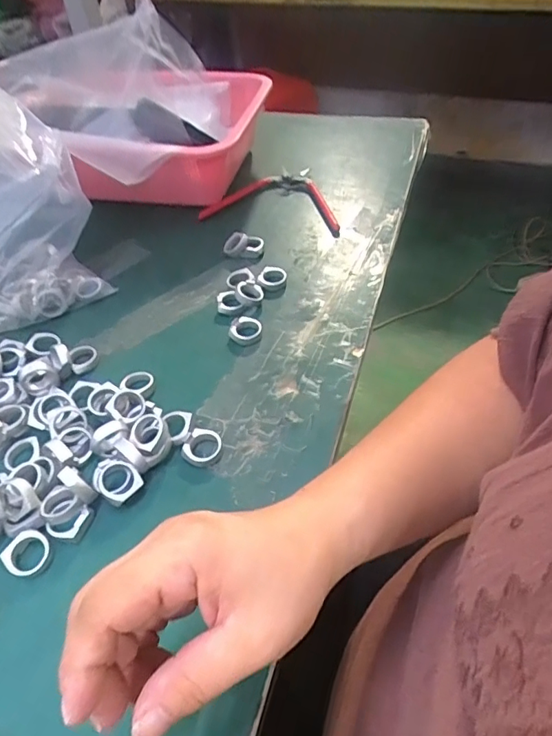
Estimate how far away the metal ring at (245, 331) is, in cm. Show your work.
Endpoints: (228, 331), (262, 331)
Actual size ~ 2.8 cm
Size in the image = 262 - 228 = 34 px
Focal length ~ 500 px
Distance = focal length * actual size / size in the image = 500 * 2.8 / 34 = 41.2 cm
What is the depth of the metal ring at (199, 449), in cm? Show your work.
Endpoints: (181, 447), (222, 447)
Actual size ~ 2.8 cm
Size in the image = 222 - 181 = 41 px
Distance = focal length * actual size / size in the image = 500 * 2.8 / 41 = 34.1 cm
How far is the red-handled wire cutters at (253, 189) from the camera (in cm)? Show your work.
Endpoints: (199, 212), (340, 230)
Actual size ~ 15.9 cm
Size in the image = sqrt((340 - 199)**2 + (230 - 212)**2) = 142 px
Distance = focal length * actual size / size in the image = 500 * 15.9 / 142 = 56.0 cm
